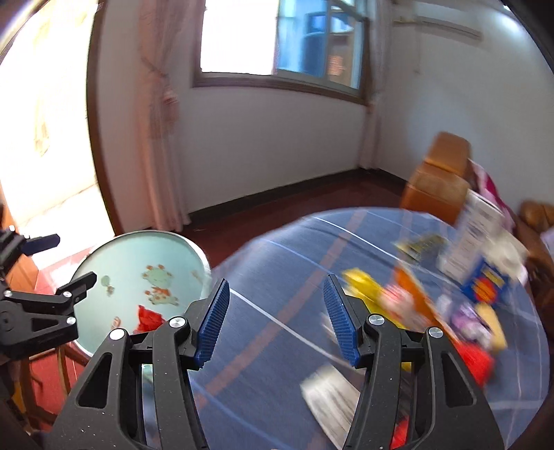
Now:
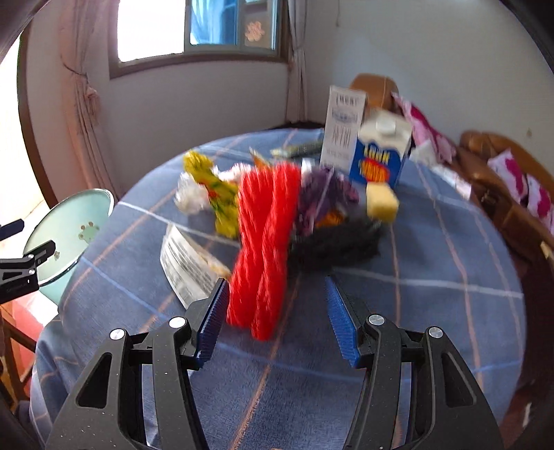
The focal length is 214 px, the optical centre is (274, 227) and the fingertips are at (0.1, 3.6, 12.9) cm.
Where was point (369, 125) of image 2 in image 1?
[495, 246]
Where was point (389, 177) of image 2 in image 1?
[495, 298]
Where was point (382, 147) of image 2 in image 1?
[501, 272]
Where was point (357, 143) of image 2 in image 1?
[481, 261]
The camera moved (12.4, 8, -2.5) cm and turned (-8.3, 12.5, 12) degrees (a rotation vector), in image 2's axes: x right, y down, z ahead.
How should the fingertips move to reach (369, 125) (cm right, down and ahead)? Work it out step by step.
Match in image 1: (495, 246)
Lens distortion: too large to triangulate
Estimated depth ≈ 25.2 cm
Right of the camera ≈ 13.2 cm
Down from the camera ≈ -14.2 cm
Offset = (right, down, depth) - fingertips = (13.2, -14.2, 25.2) - (0.1, 3.6, 12.9) = (13.1, -17.8, 12.3) cm
Would the fingertips close on that exact spot? no
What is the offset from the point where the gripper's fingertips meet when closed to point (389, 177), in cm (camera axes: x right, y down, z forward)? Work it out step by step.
Match in image 1: (495, 298)
Lens distortion: too large to triangulate
Estimated depth ≈ 26.2 cm
Right of the camera ≈ 16.2 cm
Down from the camera ≈ -7.0 cm
Offset = (right, down, depth) - fingertips = (16.2, -7.0, 26.2) - (0.1, 3.6, 12.9) = (16.1, -10.6, 13.3) cm
Would the fingertips close on that exact spot? no
